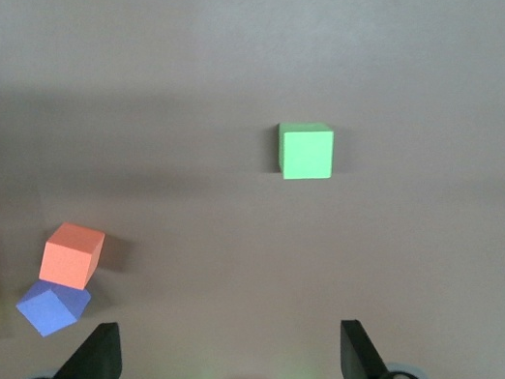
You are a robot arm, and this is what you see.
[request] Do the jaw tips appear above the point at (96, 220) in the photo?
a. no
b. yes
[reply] a
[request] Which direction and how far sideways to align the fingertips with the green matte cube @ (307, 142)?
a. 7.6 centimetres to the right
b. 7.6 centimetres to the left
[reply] a
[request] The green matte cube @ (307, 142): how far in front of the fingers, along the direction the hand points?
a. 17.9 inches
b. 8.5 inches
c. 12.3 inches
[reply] c
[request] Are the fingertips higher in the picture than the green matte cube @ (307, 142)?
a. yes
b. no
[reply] b
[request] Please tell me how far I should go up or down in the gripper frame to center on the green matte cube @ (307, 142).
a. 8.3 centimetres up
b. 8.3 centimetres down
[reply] a
